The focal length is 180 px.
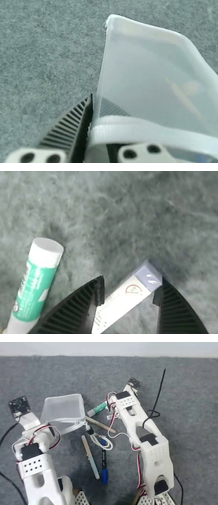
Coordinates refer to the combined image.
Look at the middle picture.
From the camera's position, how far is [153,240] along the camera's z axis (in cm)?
11.7

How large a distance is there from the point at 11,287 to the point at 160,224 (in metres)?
0.133

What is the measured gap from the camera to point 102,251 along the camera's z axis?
0.421ft

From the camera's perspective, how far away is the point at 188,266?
0.115 metres

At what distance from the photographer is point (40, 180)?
0.431 feet

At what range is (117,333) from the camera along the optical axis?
0.141m

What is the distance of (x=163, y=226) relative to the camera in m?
0.113

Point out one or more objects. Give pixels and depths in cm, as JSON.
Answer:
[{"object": "small white eraser", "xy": [122, 302], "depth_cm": 12.2}]

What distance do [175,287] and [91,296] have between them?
56 mm

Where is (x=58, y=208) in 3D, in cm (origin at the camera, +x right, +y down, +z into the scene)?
(-3.5, -3.0, 13.0)

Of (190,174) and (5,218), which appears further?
(5,218)

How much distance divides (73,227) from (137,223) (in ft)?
0.145

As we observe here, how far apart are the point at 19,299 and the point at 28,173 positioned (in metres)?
0.089

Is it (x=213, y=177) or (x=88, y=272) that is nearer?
(x=213, y=177)

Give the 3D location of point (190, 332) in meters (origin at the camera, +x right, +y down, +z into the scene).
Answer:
(0.037, 0.036, 0.082)

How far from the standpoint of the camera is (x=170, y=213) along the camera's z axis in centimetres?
11.0

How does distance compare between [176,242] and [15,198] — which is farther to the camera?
[15,198]

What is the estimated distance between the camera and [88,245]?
130mm
